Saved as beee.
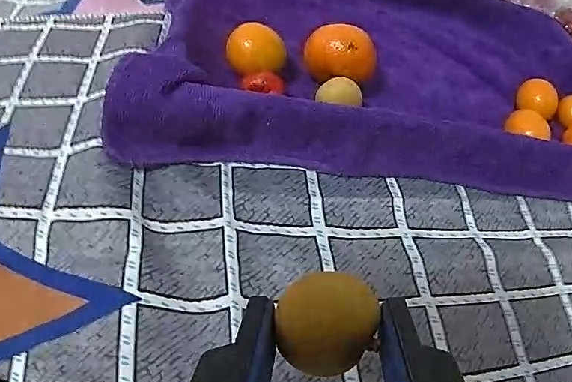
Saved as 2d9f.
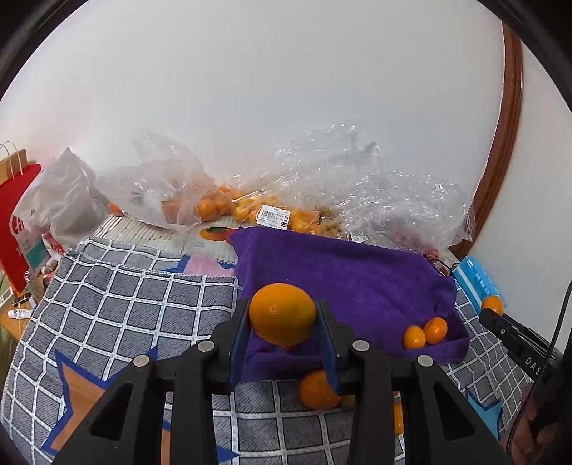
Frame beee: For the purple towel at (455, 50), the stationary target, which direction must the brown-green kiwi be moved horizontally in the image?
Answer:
Right.
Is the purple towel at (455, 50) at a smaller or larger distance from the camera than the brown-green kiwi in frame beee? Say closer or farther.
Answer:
Farther.
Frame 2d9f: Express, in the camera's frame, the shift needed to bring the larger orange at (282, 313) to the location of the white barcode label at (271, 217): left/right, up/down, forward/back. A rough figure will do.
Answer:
Left: 1 in, up: 3 in and forward: 11 in.
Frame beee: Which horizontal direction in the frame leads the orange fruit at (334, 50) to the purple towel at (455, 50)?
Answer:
Right.
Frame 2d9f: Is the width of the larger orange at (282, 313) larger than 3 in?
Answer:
No.
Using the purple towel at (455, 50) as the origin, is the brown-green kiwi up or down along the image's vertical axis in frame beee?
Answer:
Down.
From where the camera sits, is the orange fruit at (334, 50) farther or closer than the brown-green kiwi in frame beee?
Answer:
Farther.
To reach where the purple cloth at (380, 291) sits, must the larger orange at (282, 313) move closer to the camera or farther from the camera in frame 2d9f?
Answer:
Farther.
